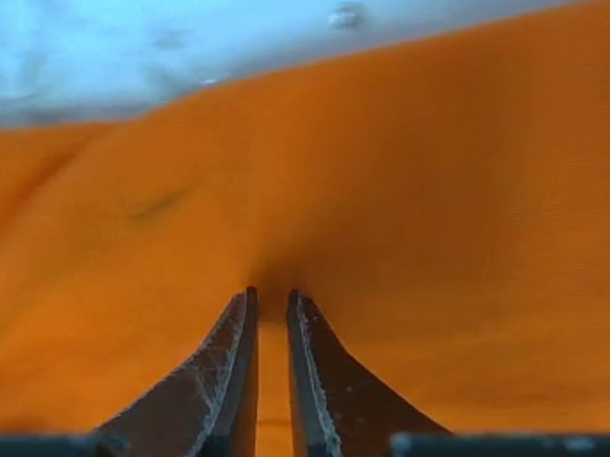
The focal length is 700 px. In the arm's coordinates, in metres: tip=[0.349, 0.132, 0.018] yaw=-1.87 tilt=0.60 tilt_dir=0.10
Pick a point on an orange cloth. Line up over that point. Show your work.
Orange cloth: at (570, 218)
Spot straight below the gripper: (276, 304)
Offset right in the picture: about 0.058 m
Offset up in the picture: about 0.023 m
Picture right, in the arm's axes = (cos(yaw), sin(yaw)) = (cos(-1.87), sin(-1.87)) = (-0.295, -0.956)
Picture up, in the arm's axes = (-sin(yaw), cos(yaw)) = (0.956, -0.295)
Move = offset right * picture right + offset up * picture up = 0.058 * (-0.295, -0.956) + 0.023 * (0.956, -0.295) = (0.005, -0.062) m
New position = tip + move = (0.349, 0.132) + (0.005, -0.062) = (0.354, 0.070) m
Distance to move = sqrt(0.005^2 + (-0.062)^2) = 0.062 m
Already lined up (within 0.02 m)? 0.062 >= 0.02, so no
